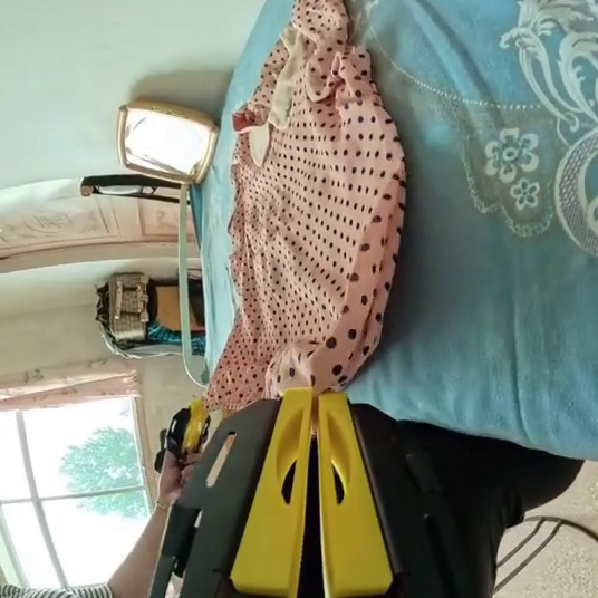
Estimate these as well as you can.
### I want to know how far the spot at pixel (45,269) is from the spot at pixel (417,268). Answer in inches. Use a full sentence.
distance from the spot at pixel (45,269) to the spot at pixel (417,268) is roughly 116.9 in

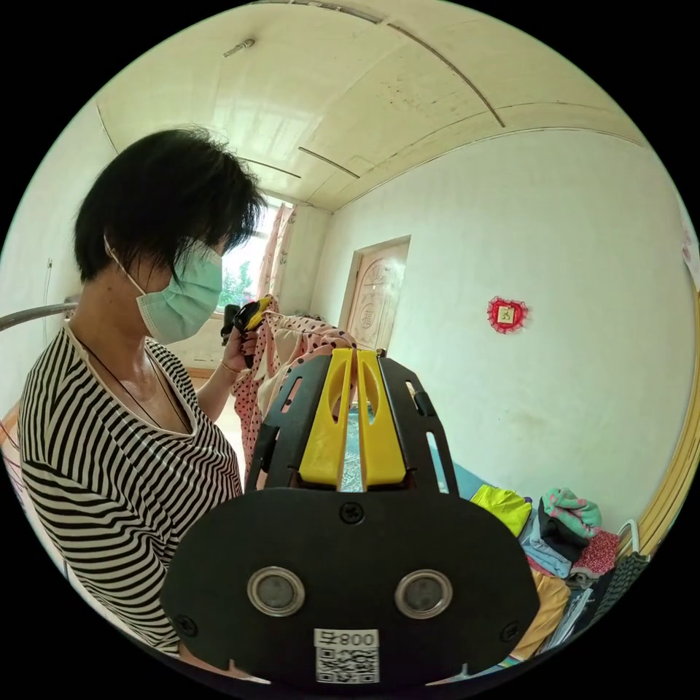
### I want to know how far the spot at pixel (298,188) is from the spot at pixel (502,510). Answer in inches. Use a full sentence.
distance from the spot at pixel (298,188) to the spot at pixel (502,510) is roughly 178.7 in

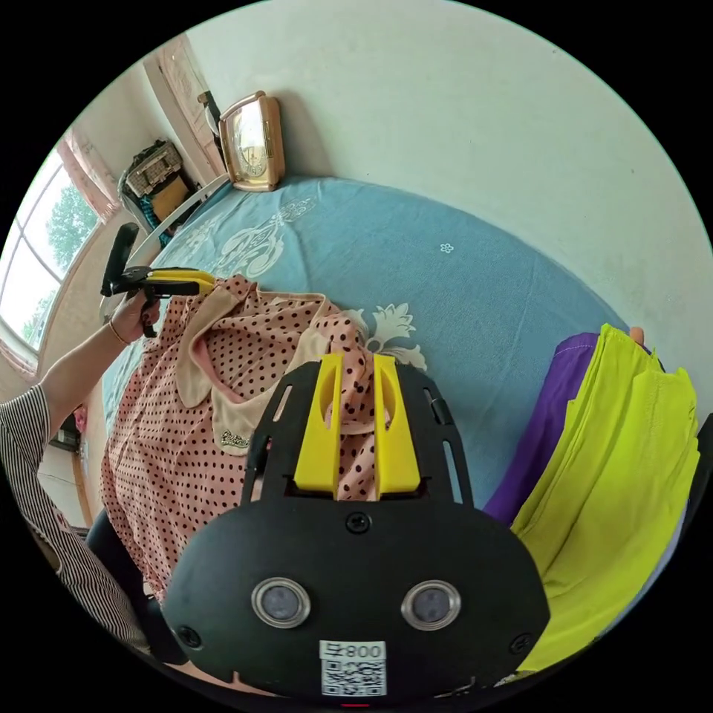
### I want to know how far the spot at pixel (391,273) is from the spot at pixel (194,423). Answer in inches. Use a full sentence.
distance from the spot at pixel (391,273) to the spot at pixel (194,423) is roughly 17.2 in

